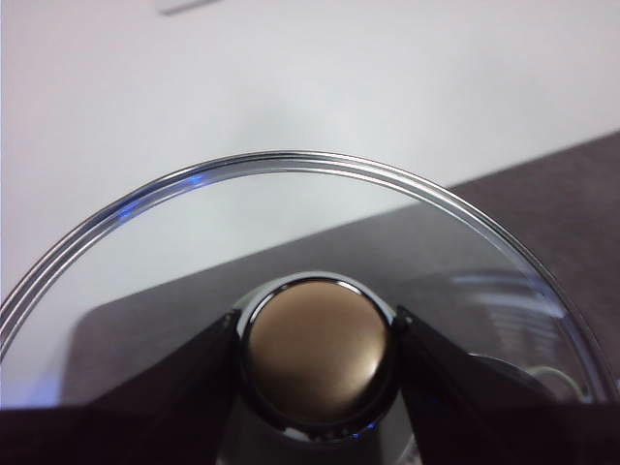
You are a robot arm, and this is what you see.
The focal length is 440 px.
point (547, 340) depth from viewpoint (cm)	22
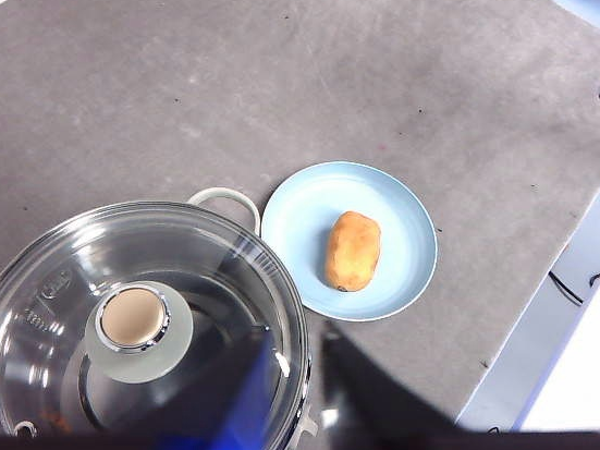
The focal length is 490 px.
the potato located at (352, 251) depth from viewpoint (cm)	51
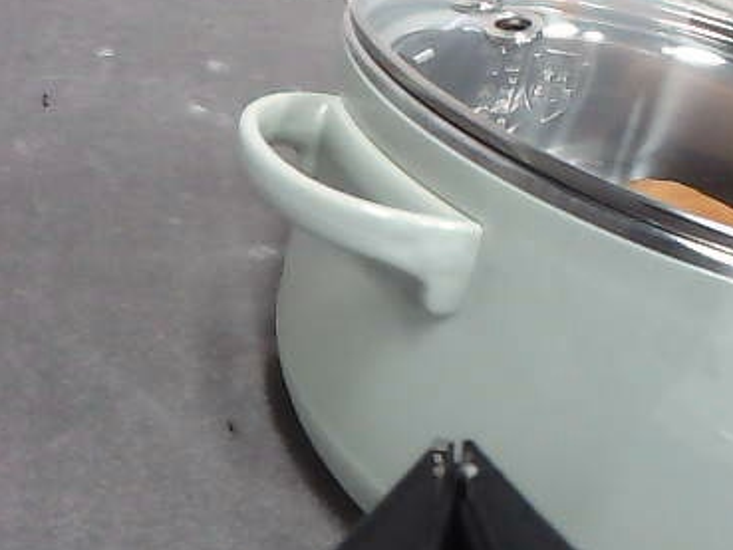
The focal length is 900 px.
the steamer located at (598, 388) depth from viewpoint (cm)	20
